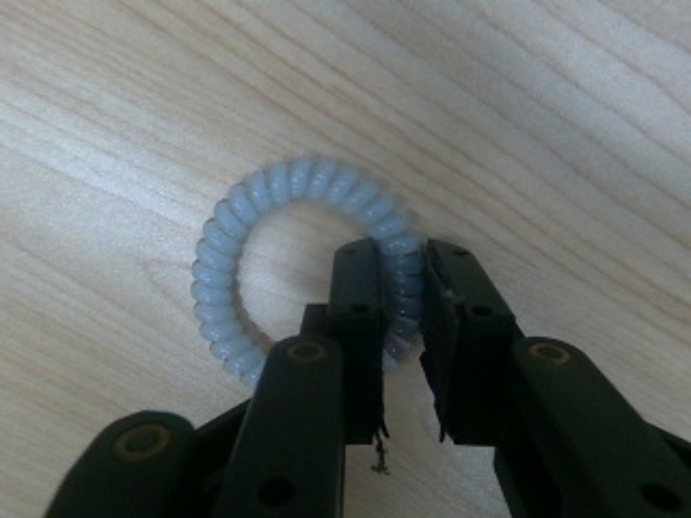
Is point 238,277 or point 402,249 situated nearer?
point 402,249

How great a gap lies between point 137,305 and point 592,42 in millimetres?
119

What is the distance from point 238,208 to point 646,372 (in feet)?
0.351

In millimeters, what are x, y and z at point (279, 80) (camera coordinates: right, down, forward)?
(-14, -39, 102)

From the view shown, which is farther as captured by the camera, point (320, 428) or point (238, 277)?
point (238, 277)

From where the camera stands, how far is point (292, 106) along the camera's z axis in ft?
0.339

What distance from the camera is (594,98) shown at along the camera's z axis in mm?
103

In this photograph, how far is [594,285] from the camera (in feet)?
0.366

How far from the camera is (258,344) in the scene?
0.110 meters

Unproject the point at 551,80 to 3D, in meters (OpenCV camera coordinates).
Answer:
(0.045, -0.039, 0.102)

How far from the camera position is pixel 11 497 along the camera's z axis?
122 millimetres

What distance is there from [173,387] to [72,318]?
1.14 inches

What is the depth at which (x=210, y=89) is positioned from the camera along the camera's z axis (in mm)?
103

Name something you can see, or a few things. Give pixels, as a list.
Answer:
- pale blue spiral hair tie (253, 216)

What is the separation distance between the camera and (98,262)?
0.361 feet

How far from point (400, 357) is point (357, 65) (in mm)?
64

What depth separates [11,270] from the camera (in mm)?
110
